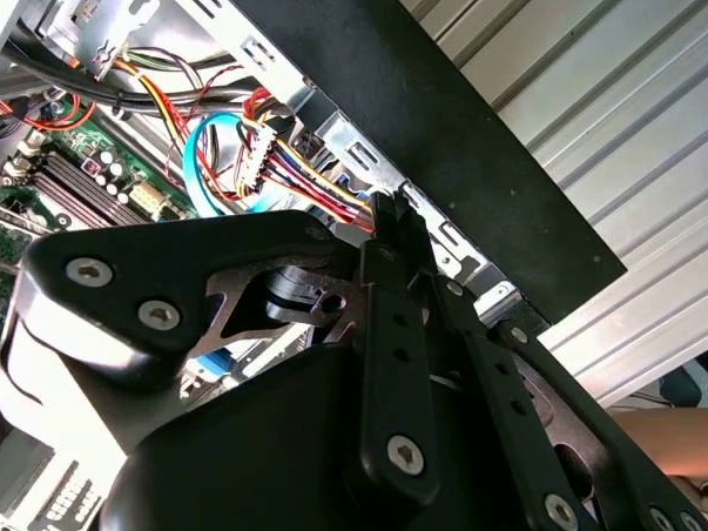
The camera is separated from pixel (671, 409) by 45.2 cm.
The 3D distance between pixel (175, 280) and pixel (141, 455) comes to 3.1 cm.
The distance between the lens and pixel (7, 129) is 30.7 cm.
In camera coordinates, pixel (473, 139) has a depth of 15.3 cm.
